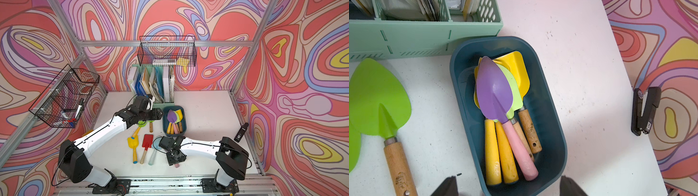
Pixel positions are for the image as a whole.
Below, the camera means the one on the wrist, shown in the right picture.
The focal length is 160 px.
How far must the arm move sideways so the gripper is aligned with the pink handle at pixel x=494, y=87?
1) left: 2.1 centimetres 2) right: 2.1 centimetres
1
Would the pink handle at pixel x=494, y=87 remain out ahead of the end effector after it moves 40 centimetres forward?
1) Yes 2) No
2
